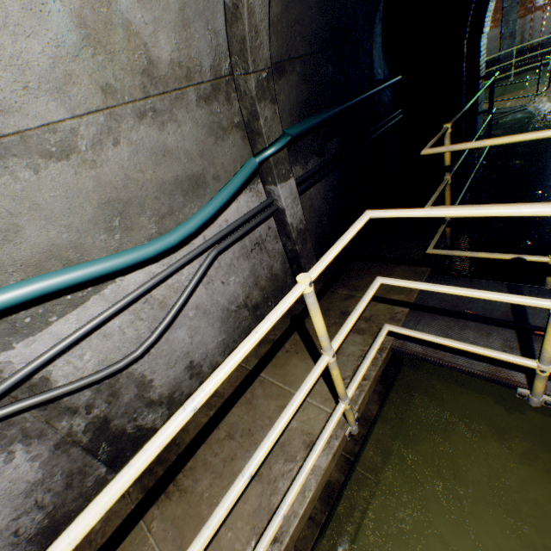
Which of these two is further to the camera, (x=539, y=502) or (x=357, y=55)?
(x=357, y=55)

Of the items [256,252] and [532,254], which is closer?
[256,252]

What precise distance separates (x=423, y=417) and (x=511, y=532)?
89 cm

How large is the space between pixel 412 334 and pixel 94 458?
2.51 metres

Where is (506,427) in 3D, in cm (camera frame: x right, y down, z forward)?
(203, 133, 242)

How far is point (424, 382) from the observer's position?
297cm

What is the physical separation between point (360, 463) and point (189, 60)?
11.6 feet

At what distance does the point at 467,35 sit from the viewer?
6199 mm

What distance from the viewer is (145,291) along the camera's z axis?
2.04m

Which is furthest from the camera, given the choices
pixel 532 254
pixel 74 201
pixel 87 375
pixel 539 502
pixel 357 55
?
pixel 532 254

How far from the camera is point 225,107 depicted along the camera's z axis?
2.36m

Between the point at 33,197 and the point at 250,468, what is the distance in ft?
5.96

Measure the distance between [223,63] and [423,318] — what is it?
272cm

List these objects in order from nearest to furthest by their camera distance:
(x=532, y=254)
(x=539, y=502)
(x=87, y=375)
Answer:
1. (x=87, y=375)
2. (x=539, y=502)
3. (x=532, y=254)

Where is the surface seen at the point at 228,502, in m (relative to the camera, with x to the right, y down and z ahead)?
(-0.19, 0.90, 1.09)

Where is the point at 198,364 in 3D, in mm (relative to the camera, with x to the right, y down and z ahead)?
(-727, 841, 2600)

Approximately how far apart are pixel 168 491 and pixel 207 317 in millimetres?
1308

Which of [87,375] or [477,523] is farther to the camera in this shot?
[477,523]

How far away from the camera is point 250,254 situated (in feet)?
9.50

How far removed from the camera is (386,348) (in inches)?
90.6

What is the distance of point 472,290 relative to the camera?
5.09 feet

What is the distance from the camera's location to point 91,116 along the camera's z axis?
1654 millimetres

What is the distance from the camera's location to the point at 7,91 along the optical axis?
1354 mm
